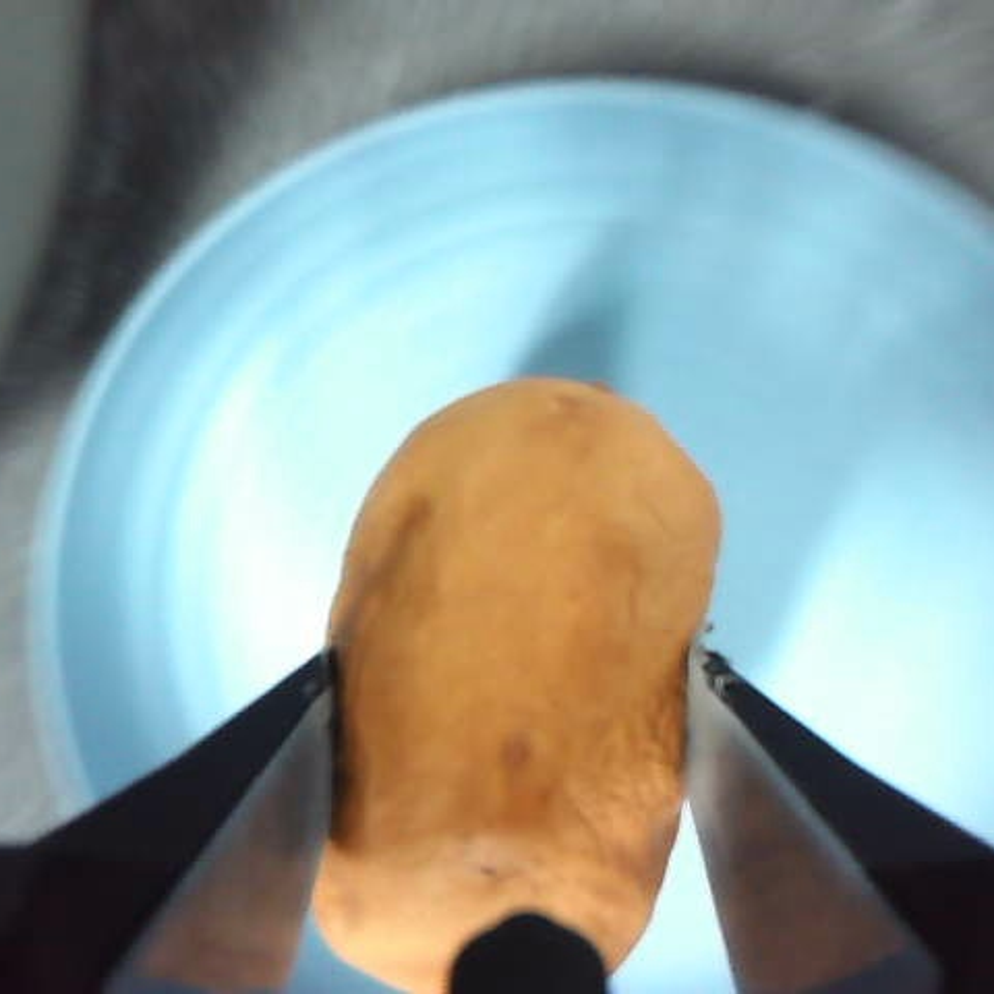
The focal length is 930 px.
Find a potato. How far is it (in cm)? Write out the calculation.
Pixel: (522, 599)
Edge pixels: (340, 664), (684, 714)
Size in pixels = √((684 - 340)² + (714 - 664)²) = 348 px
True size ≈ 4.4 cm
Depth = focal length · true size / size in pixels = 930 · 4.4 / 348 = 11.8 cm
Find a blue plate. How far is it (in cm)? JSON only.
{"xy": [922, 429], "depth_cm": 16.7}
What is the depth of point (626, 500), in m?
0.120
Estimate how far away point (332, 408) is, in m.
0.180
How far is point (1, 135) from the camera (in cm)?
14.0
